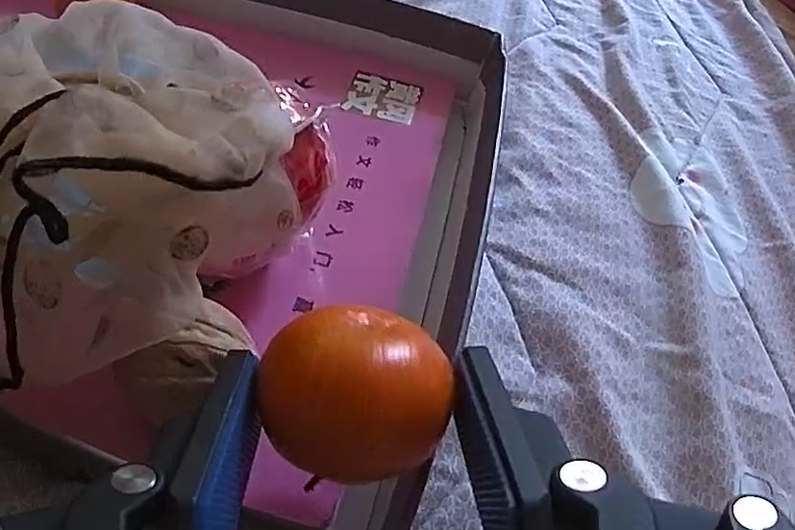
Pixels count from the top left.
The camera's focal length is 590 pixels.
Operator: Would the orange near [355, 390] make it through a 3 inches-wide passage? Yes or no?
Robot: Yes
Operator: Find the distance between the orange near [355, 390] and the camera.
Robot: 3.8 inches
